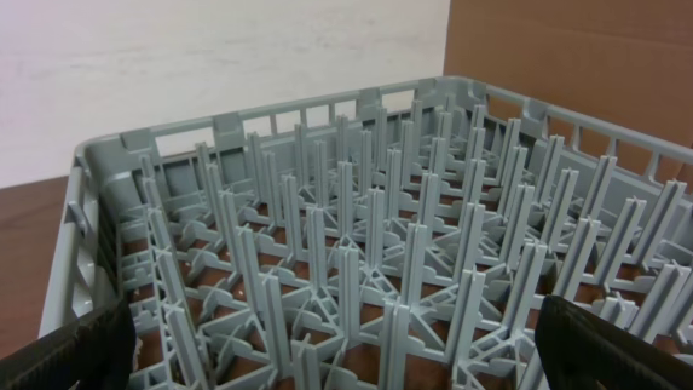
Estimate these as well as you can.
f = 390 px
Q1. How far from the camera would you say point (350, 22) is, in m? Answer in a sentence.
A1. The depth of point (350, 22) is 0.605 m.

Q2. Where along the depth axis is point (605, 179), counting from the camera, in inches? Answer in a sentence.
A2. The z-distance from the camera to point (605, 179) is 14.8 in.

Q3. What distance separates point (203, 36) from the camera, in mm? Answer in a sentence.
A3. The z-distance from the camera to point (203, 36) is 522 mm.

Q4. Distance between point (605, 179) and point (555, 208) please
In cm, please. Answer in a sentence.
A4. The segment joining point (605, 179) and point (555, 208) has a length of 6.7 cm.

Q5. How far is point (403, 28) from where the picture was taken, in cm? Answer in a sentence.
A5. From the lens, point (403, 28) is about 65.0 cm away.

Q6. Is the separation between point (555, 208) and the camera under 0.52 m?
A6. yes

